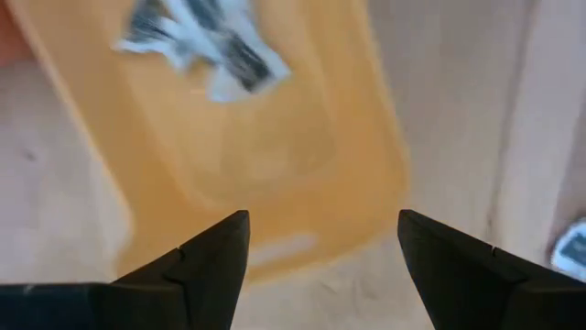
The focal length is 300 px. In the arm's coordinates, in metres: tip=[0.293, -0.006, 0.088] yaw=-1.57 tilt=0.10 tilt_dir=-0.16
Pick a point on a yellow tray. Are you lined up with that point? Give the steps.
Yellow tray: pixel (276, 165)
Going straight down, the gripper lands at: (309, 164)
Error right in the image ~ -0.022 m
Error up in the image ~ -0.001 m
Image right, in the arm's axes = (cos(yaw), sin(yaw)) = (cos(-1.57), sin(-1.57)) = (0.001, -1.000)
Image up, in the arm's axes = (-sin(yaw), cos(yaw)) = (1.000, 0.001)
Move = error right * image right + error up * image up = -0.022 * (0.001, -1.000) + (-0.001) * (1.000, 0.001) = (-0.001, 0.022) m
Goal = tip + move = (0.293, -0.006) + (-0.001, 0.022) = (0.292, 0.016) m
Distance to move = sqrt((-0.001)**2 + 0.022**2) = 0.022 m
Lined up (within 0.02 m)? 0.022 >= 0.02, so no
